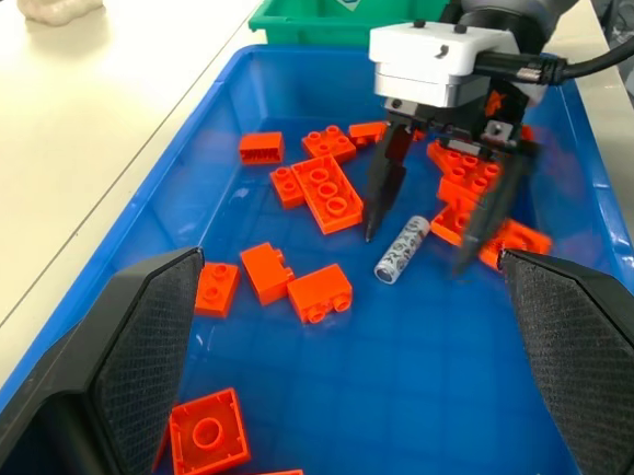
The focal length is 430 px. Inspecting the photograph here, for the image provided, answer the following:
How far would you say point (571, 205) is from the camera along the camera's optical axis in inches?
8.49

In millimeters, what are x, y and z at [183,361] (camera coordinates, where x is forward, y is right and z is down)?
(86, -27, 25)

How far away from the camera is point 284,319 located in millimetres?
225

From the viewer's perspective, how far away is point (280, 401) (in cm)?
19.9

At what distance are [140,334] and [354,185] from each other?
0.231 metres

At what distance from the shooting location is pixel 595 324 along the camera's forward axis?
69mm

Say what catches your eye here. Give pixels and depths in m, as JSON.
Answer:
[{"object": "battery", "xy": [402, 248], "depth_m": 0.234}]

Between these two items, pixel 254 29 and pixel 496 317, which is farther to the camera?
pixel 254 29

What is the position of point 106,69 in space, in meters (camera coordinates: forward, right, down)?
(0.440, -0.219, -0.175)

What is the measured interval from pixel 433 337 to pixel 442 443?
49mm

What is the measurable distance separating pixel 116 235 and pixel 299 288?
91mm

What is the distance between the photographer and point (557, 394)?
79mm

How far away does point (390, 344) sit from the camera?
213 millimetres

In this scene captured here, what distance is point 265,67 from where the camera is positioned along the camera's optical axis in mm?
321

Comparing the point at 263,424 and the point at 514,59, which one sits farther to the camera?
the point at 263,424

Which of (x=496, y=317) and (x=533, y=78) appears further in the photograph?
(x=496, y=317)

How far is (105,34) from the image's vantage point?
1.632ft

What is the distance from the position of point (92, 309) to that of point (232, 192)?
0.230 m
